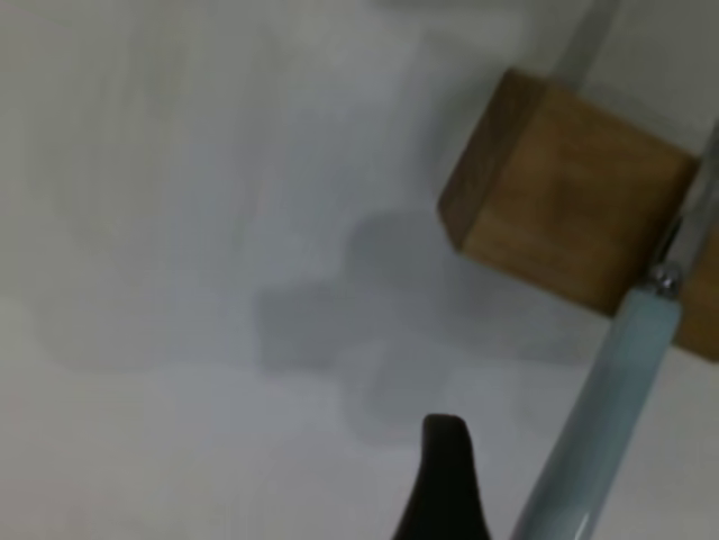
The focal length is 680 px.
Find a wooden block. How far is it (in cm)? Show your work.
Pixel: (563, 196)
Opposite edges: (467, 146), (655, 245)
Size in pixels = √((655 - 467)² + (245 - 146)²) = 212 px
Actual size ≈ 4.1 cm
Distance = focal length × actual size / size in pixels = 680 × 4.1 / 212 = 13.2 cm
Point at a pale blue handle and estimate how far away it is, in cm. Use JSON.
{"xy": [563, 509], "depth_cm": 12.2}
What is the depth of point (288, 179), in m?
0.148
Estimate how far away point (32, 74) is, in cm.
13.9
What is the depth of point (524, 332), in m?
0.162
